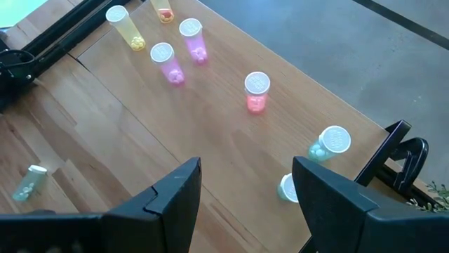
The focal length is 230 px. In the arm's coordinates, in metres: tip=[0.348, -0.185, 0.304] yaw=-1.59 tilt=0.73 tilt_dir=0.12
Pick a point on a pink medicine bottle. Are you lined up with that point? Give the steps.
Pink medicine bottle: at (256, 80)
Where the gripper would land, going straight down: (255, 193)
Gap right in the image ≈ 0.006 m
Gap up in the image ≈ 0.107 m
Image right, in the arm's axes = (cos(yaw), sin(yaw)) = (cos(-1.59), sin(-1.59)) = (-0.019, -1.000)
Image up, in the arm's axes = (-sin(yaw), cos(yaw)) = (1.000, -0.019)
Move = gap right × image right + gap up × image up = 0.006 × (-0.019, -1.000) + 0.107 × (1.000, -0.019) = (0.107, -0.008) m
Target = tip + move = (0.348, -0.185) + (0.107, -0.008) = (0.455, -0.193) m
Length of the move = √(0.107² + (-0.008)²) = 0.107 m
Lined up (within 0.02 m)? 0.107 ≥ 0.02, so no
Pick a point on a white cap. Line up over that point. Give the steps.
White cap: at (334, 139)
Where the gripper would land, going straight down: (255, 193)
Gap right in the image ≈ 0.075 m
Gap up in the image ≈ 0.042 m
Image right, in the arm's axes = (cos(yaw), sin(yaw)) = (cos(-1.59), sin(-1.59)) = (-0.019, -1.000)
Image up, in the arm's axes = (-sin(yaw), cos(yaw)) = (1.000, -0.019)
Move = gap right × image right + gap up × image up = 0.075 × (-0.019, -1.000) + 0.042 × (1.000, -0.019) = (0.041, -0.076) m
Target = tip + move = (0.348, -0.185) + (0.041, -0.076) = (0.389, -0.261) m
Length of the move = √(0.041² + (-0.076)²) = 0.086 m
Lined up to begin with (within 0.02 m)? 0.086 ≥ 0.02, so no
